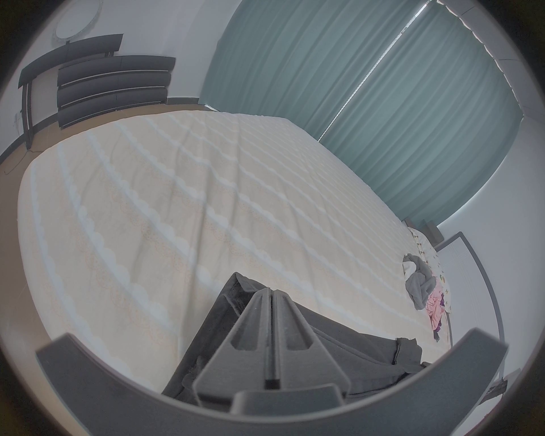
Operator: How far back from pixel [245, 241] is pixel [309, 215] along the optical axis? Round it.
Robot: ~0.13 metres
Operator: How far back from pixel [329, 87] is pixel [365, 176] along the optical axis? Round it.
Robot: ~0.29 metres
Operator: How far back from pixel [268, 221] is pixel [294, 161] along the optical axis? Round it.
Robot: ~0.25 metres
Operator: What is the depth value of pixel [162, 295]? Round it.
Robot: ~0.13 metres
Operator: From pixel [309, 215], how far is pixel [365, 176]? Round it.
Robot: ~1.39 metres
